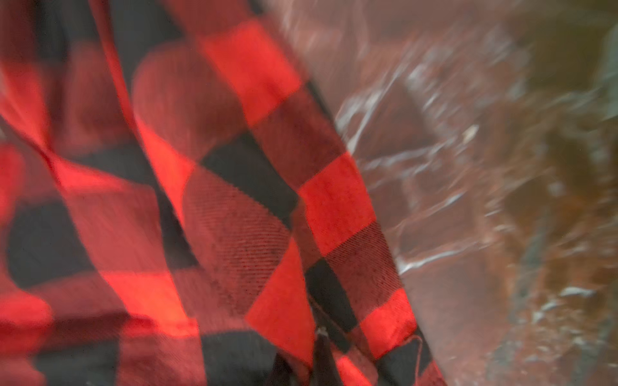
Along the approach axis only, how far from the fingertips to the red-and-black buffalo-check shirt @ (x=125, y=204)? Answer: approximately 3.4 cm
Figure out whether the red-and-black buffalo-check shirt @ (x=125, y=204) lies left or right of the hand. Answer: left
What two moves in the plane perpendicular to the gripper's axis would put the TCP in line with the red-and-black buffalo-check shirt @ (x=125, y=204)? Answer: left 8.6 cm, then up 3.5 cm
